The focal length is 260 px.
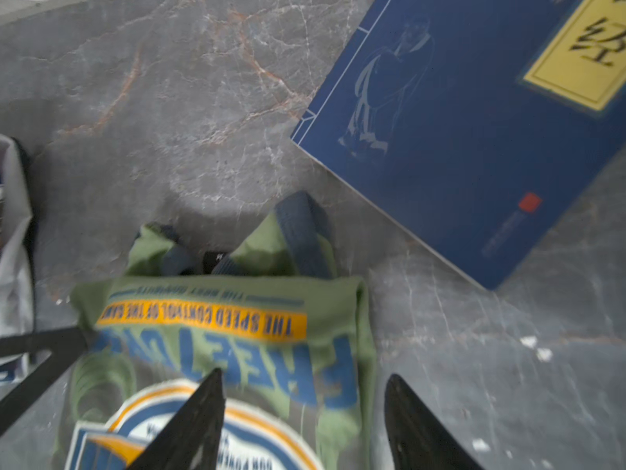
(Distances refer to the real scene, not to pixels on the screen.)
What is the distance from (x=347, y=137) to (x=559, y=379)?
0.148 meters

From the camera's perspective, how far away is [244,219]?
0.180 metres

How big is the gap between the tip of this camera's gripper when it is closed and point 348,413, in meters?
0.034

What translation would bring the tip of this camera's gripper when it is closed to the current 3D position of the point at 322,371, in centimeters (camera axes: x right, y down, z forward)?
(0.8, 0.5, 2.0)

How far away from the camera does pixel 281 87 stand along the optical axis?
0.570 feet

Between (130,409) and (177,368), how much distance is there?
48 mm

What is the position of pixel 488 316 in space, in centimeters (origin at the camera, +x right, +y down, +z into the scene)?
(8.7, 3.8, 13.3)

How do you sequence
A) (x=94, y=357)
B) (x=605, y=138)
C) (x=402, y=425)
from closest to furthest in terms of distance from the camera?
(x=402, y=425) → (x=605, y=138) → (x=94, y=357)

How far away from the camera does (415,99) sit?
13.4 cm

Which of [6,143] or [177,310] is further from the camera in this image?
[6,143]

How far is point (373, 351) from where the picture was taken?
14.0 cm

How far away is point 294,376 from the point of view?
4.56 inches

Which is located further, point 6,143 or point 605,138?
point 6,143

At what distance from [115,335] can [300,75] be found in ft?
0.625

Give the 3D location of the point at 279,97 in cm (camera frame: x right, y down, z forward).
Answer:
(-2.2, -8.5, 17.4)

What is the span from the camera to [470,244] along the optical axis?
12.1 cm

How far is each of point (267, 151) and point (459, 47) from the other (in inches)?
4.58

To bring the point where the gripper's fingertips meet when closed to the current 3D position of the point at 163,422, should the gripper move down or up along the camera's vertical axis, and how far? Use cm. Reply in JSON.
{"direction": "down", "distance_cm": 4.8}

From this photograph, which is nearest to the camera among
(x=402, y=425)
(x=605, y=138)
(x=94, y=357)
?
(x=402, y=425)

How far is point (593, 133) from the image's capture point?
0.109 meters

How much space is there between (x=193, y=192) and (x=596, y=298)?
234 mm

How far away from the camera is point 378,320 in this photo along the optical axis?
0.150 m

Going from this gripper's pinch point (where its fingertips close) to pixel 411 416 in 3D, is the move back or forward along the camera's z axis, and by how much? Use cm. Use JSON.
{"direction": "back", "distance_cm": 2.1}

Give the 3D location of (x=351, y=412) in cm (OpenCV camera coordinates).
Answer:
(1.7, 7.1, 11.3)

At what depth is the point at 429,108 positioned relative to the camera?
0.132 m

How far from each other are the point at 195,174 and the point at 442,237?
0.560 feet
